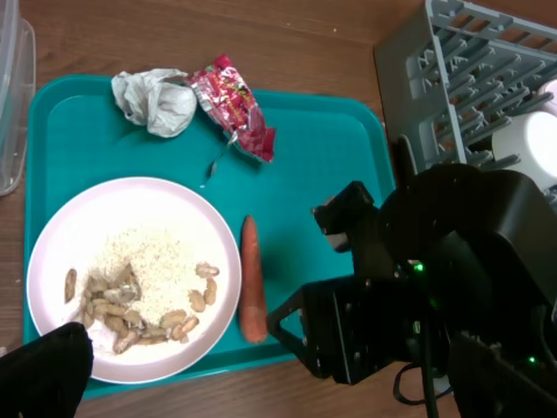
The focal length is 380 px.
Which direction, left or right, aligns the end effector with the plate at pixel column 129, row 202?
left

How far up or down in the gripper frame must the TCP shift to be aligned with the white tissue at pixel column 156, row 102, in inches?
up by 0.2 inches

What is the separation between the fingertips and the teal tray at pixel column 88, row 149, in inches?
13.7 inches

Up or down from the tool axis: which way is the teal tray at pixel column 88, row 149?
down

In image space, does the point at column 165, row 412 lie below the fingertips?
yes

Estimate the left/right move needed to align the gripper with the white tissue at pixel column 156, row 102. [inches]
left by 4.3 inches

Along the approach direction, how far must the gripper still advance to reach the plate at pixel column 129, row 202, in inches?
10.3 inches

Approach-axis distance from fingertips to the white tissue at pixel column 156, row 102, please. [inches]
11.7 inches

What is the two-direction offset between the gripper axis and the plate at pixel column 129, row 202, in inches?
left by 5.4 inches, down by 3.3 inches

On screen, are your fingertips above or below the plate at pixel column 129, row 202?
below

